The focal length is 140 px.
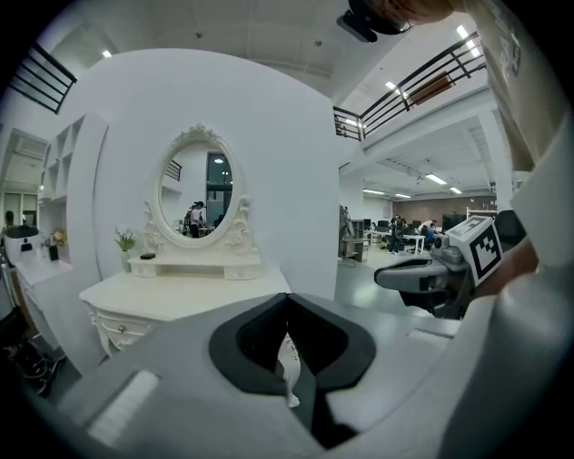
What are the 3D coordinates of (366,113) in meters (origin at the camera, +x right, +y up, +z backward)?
(1.903, 2.764, -2.409)

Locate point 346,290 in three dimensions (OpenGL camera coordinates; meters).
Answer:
(1.054, -1.091, -2.213)

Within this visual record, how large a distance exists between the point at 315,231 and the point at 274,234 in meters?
0.270

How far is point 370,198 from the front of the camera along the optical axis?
435.3 cm

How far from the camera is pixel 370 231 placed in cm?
462.8

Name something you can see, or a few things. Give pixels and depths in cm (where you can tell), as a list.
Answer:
- oval mirror [196, 190]
- table [183, 296]: 44.9 cm
- knob [121, 328]

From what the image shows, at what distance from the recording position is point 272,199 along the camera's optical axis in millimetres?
813

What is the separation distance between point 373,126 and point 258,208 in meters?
3.745

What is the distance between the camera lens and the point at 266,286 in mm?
610

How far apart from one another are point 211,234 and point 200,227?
0.354 feet

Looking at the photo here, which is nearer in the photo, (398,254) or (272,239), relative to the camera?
(272,239)

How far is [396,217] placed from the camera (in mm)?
4400

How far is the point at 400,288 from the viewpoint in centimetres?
15.1

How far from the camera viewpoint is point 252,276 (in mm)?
660

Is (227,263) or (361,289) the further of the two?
(361,289)

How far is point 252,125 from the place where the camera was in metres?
0.741

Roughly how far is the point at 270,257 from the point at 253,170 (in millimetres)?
541

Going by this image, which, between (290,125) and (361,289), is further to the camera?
(361,289)
